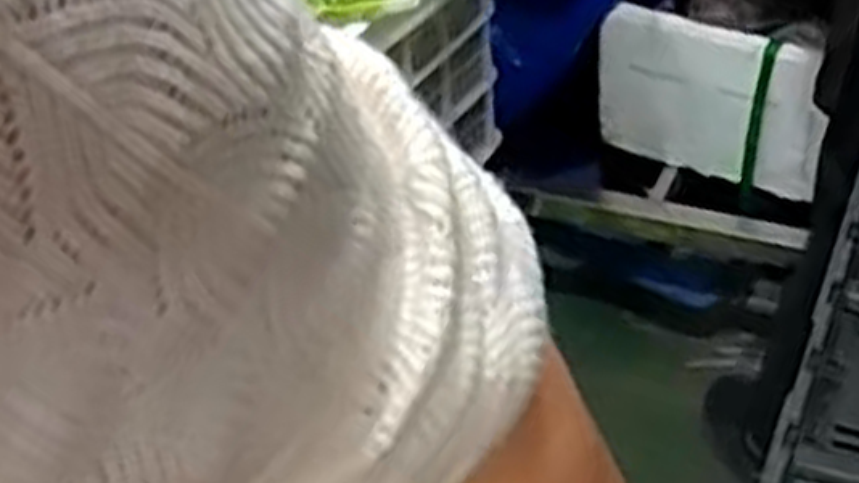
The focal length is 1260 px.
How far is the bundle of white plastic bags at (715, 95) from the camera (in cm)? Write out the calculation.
Opposite edges: (597, 71), (825, 129)
Physical span: about 32.0 cm
Apparent span = sqrt((825 - 597)^2 + (129 - 71)^2) = 235 px
Distance from the camera = focal length * physical span / apparent span = 1260 * 32.0 / 235 = 171.6 cm
